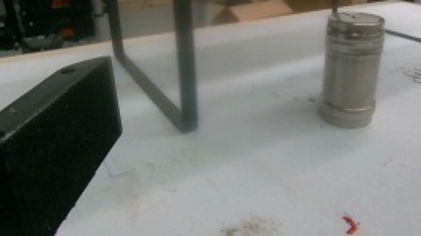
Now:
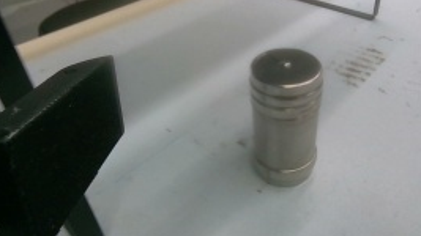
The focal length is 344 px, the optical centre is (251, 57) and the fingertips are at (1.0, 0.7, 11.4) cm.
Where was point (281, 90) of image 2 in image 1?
[351, 26]
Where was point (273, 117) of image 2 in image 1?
[341, 52]
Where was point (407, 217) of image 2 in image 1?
out of view
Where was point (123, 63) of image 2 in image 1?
[222, 49]
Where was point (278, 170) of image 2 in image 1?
[340, 108]
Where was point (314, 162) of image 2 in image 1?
[372, 113]
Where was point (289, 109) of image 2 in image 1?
[355, 46]
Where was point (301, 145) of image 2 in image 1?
[362, 85]
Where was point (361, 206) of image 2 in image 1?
[411, 148]
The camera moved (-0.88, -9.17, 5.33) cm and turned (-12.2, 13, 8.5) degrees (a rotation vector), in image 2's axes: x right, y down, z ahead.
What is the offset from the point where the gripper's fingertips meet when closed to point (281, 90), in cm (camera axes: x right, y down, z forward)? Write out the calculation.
Same point in image 1: (351, 26)
Lens distortion: small
With the camera's turn undone = (351, 26) rotated by (12.2, -13, -8.5) degrees = (262, -57)
Parallax in y = -57 - 90 = -147 px
Pixels from centre = -57 - 57 = -114 px
Depth = (focal length * move down - pixels from centre * move ahead) / parallax = (344 * (-9.17) - (-114) * 5.33) / (-147) = (-3154.48 - (-607.62)) / (-147) = -2546.86 / (-147) = 17.3 cm
Right of the camera = (x - centre x) * depth / focal length = (281 - 251) * 17.3 / 344 = 1.5 cm
Down from the camera = (y - centre y) * depth / focal length = (90 - 57) * 17.3 / 344 = 1.7 cm
From the fingertips = (right, down, depth) - fingertips = (1.5, 1.7, 17.3) - (1.0, 0.7, 11.4) = (0.5, 1.0, 5.9) cm
Between the fingers? no
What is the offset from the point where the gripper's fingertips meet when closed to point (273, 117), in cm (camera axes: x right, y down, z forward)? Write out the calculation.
Same point in image 1: (341, 52)
Lens distortion: small
With the camera's turn undone = (341, 52) rotated by (12.2, -13, -8.5) degrees = (255, -29)
Parallax in y = -29 - 117 = -146 px
Pixels from centre = -29 - 57 = -86 px
Depth = (focal length * move down - pixels from centre * move ahead) / parallax = (344 * (-9.17) - (-86) * 5.33) / (-146) = (-3154.48 - (-458.38)) / (-146) = -2696.1 / (-146) = 18.5 cm
Right of the camera = (x - centre x) * depth / focal length = (273 - 251) * 18.5 / 344 = 1.2 cm
Down from the camera = (y - centre y) * depth / focal length = (117 - 57) * 18.5 / 344 = 3.2 cm
From the fingertips = (right, down, depth) - fingertips = (1.2, 3.2, 18.5) - (1.0, 0.7, 11.4) = (0.2, 2.5, 7.1) cm
Between the fingers? no
